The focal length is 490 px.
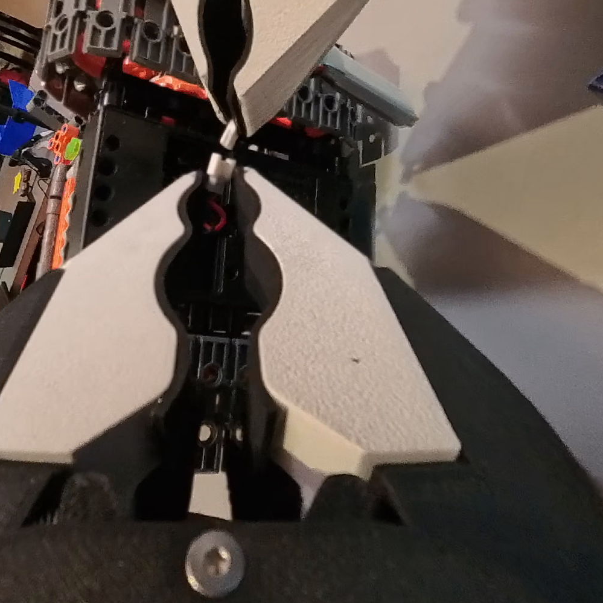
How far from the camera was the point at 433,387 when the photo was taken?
0.258ft

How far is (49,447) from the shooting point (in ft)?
0.206

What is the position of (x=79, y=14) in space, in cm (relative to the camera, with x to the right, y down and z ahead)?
(-6.4, -8.3, 12.1)

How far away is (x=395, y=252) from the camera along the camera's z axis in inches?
7.82

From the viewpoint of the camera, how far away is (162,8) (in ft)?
0.431

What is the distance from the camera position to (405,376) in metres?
0.080

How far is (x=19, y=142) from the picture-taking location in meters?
1.632

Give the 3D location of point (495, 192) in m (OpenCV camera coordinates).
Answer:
(0.064, -0.039, 0.175)

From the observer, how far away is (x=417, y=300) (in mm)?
93

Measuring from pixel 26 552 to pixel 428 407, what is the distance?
0.053 metres

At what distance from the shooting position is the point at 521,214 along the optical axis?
0.170m

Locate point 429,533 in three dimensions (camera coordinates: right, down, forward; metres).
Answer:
(0.013, 0.025, 0.063)

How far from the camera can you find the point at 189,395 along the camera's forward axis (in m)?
0.139
